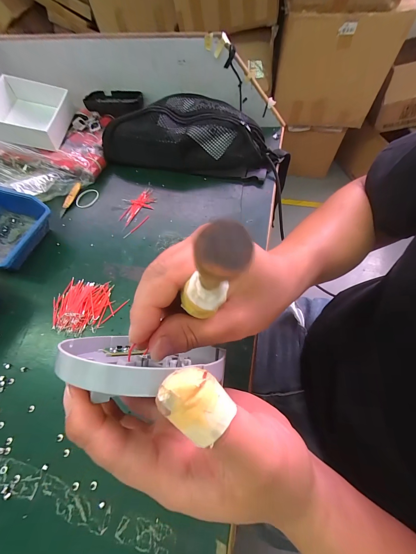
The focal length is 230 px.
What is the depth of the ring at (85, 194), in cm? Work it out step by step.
Edges: (78, 207), (96, 189)
Actual size across the line of sight ≈ 4.5 cm
Size in pixels = √((96 - 78)² + (207 - 189)²) = 25 px
Depth = focal length × actual size / size in pixels = 230 × 4.5 / 25 = 41.4 cm
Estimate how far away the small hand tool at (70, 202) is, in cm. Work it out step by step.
Edges: (80, 183), (60, 214)
Actual size across the line of sight ≈ 6.5 cm
Size in pixels = √((80 - 60)² + (214 - 183)²) = 37 px
Depth = focal length × actual size / size in pixels = 230 × 6.5 / 37 = 40.4 cm
